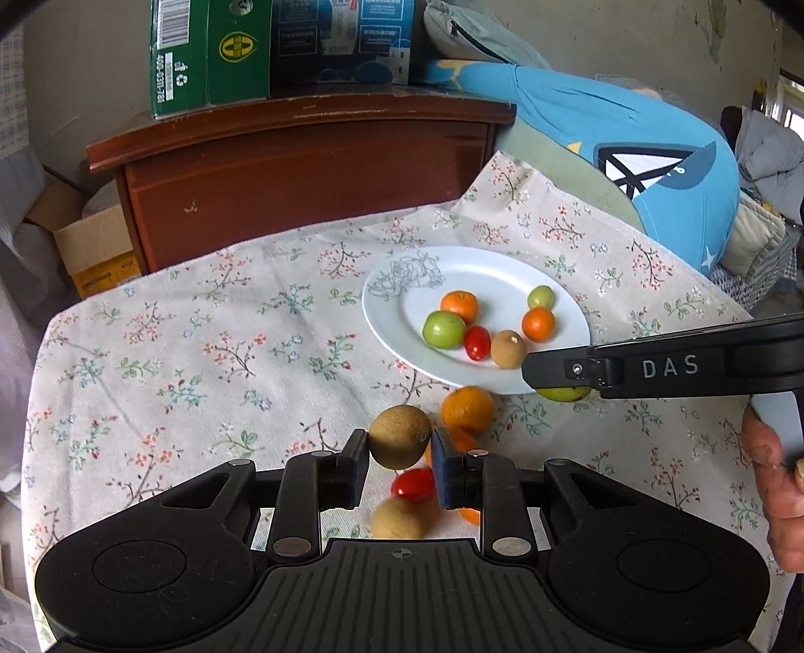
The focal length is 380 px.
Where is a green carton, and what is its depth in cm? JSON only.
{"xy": [196, 60], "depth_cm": 21.7}
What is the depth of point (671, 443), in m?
0.234
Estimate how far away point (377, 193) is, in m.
0.418
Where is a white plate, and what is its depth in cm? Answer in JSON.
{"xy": [406, 289], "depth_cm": 34.2}
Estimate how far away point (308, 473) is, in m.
0.092
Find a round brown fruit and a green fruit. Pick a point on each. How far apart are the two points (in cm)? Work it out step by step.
Round brown fruit: pixel (509, 350), depth ≈ 26.4 cm
Green fruit: pixel (445, 329), depth ≈ 27.5 cm
Gap in the image plane ≈ 4.8 cm
Depth gap = 27.5 - 26.4 = 1.1 cm
Straight-line distance = √(gap in the image plane² + depth gap²) = √(4.8² + 1.1²) = 4.9 cm
